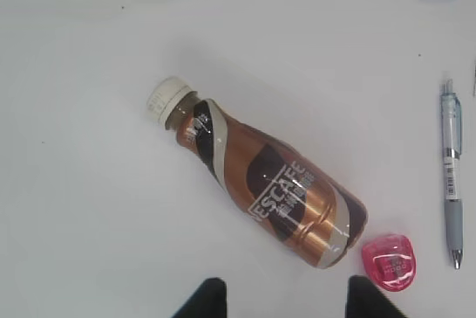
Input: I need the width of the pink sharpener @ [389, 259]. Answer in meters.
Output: ~0.039 meters
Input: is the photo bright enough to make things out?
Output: yes, the lighting is fairly even and the main objects are easy to see, though the image is a little soft.
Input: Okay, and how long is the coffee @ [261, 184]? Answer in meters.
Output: ~0.165 meters
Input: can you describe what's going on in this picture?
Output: a brown nescafe bottle with a pale cap is lying on its side on a white surface. to the right there's a small pink plastic item and a clear and grey pen. two dark gripper fingers poke in at the bottom edge.
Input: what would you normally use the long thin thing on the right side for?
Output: writing
